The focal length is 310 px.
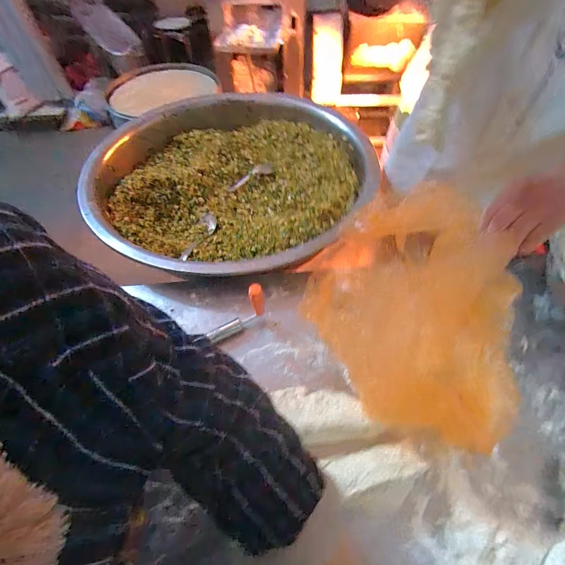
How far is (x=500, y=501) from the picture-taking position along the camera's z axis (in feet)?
1.37

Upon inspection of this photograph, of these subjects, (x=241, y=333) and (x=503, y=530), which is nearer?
(x=503, y=530)

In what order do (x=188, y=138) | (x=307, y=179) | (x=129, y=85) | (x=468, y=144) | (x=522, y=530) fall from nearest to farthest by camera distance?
(x=522, y=530)
(x=468, y=144)
(x=307, y=179)
(x=188, y=138)
(x=129, y=85)

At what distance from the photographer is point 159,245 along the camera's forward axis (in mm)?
722

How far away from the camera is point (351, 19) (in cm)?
160.1

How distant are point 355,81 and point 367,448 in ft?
7.07

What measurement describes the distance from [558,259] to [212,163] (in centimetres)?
83.4

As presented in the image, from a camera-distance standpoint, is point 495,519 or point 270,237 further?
point 270,237

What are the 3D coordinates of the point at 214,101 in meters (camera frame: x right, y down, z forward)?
(-0.219, -0.585, 0.998)

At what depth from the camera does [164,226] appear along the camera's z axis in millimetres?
816

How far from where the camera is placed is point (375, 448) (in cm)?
44.3

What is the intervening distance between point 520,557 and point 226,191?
889 mm

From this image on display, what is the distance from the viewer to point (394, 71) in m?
1.77

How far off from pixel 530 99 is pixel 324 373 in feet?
1.81

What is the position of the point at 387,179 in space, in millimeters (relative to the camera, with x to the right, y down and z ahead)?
(249, -244, 729)

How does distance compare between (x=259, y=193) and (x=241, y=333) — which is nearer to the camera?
(x=241, y=333)

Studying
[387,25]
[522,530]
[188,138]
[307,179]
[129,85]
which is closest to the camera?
[522,530]

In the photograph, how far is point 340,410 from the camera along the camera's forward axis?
17.93 inches

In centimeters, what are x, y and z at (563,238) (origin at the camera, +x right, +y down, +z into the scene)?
(49.9, -7.8, 54.7)

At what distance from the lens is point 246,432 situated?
0.924 feet

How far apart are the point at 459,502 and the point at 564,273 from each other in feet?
1.37

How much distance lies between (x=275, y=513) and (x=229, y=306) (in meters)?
0.38

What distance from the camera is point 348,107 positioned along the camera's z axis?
2034 mm
